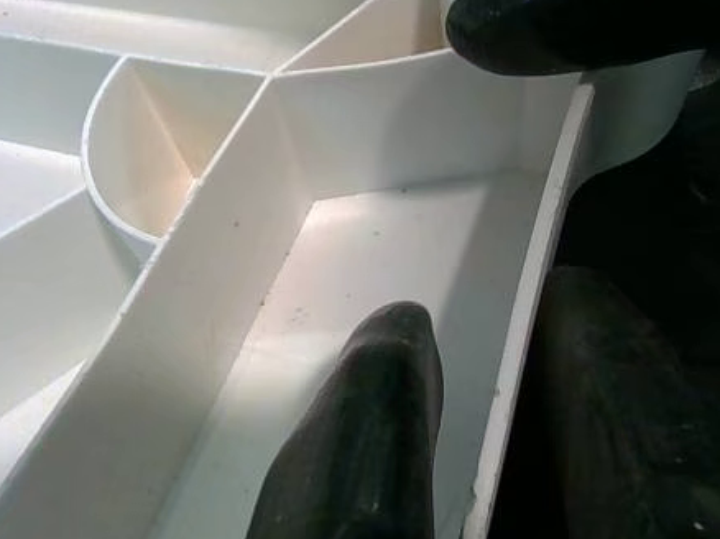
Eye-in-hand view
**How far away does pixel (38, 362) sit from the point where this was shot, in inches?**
Its depth is about 6.2 in.

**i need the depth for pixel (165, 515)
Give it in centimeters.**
13.0 cm or so.

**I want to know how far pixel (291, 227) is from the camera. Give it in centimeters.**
17.0 cm from the camera.

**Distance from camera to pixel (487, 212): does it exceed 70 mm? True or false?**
true

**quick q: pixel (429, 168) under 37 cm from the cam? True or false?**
true

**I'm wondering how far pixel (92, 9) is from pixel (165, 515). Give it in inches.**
That's roughly 7.3 in.

